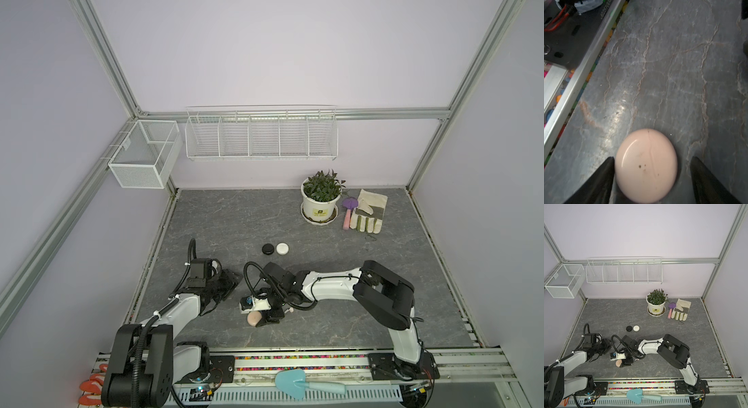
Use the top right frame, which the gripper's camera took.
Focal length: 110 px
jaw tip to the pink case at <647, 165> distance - 1.3 cm.
